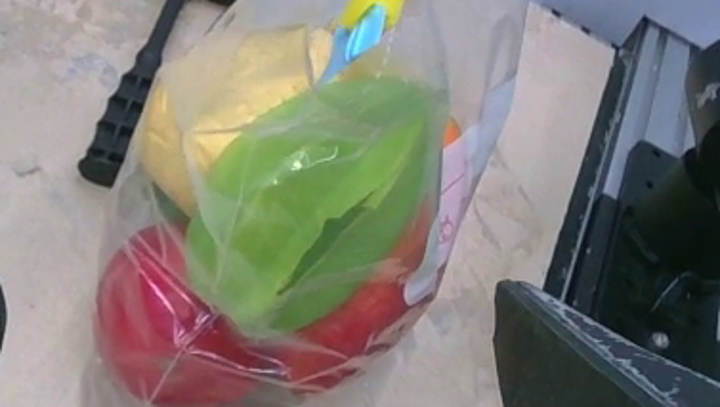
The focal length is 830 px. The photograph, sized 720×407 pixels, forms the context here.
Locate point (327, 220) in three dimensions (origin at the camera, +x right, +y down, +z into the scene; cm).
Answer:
(-1.1, 0.5, 25.3)

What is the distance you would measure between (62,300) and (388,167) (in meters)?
0.17

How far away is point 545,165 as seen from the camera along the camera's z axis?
21.77 inches

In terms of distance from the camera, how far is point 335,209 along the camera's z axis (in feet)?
0.83

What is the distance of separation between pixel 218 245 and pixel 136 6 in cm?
29.7

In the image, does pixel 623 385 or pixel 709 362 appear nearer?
pixel 623 385

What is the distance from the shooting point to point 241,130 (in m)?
0.26

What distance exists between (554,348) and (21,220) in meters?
0.31

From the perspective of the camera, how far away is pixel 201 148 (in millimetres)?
266

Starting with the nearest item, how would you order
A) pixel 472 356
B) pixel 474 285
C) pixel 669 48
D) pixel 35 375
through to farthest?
pixel 35 375
pixel 472 356
pixel 474 285
pixel 669 48

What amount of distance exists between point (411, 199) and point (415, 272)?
0.095ft

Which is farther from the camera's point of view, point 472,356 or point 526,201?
point 526,201

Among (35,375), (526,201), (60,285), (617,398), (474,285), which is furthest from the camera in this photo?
(526,201)

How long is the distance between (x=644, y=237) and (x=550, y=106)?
13.9 cm

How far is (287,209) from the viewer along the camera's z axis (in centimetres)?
25.0

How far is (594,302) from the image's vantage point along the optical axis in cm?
46.8

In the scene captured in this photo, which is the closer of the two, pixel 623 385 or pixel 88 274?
pixel 623 385

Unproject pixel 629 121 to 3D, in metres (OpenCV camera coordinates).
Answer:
(0.195, -0.061, 0.621)

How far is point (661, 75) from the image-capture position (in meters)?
0.69

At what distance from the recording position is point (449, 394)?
0.40 metres

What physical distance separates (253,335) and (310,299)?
23mm

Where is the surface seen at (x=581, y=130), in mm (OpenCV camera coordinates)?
(155, -52, 599)

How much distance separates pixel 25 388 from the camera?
1.048 ft
